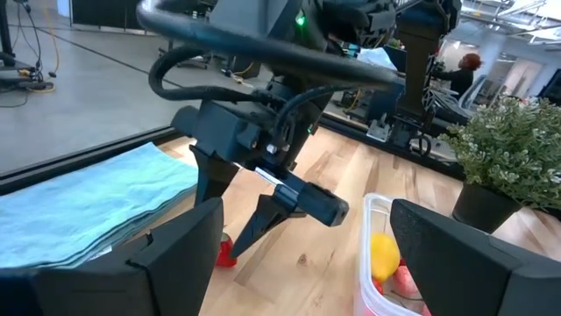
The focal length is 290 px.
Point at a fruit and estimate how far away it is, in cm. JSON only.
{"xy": [384, 255], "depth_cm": 29.9}
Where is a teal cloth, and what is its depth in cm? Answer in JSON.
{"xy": [79, 213], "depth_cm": 28.4}
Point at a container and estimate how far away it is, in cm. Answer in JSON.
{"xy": [374, 304], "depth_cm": 21.5}
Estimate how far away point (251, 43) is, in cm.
10.1
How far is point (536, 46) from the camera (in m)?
3.56
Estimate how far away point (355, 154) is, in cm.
67.6
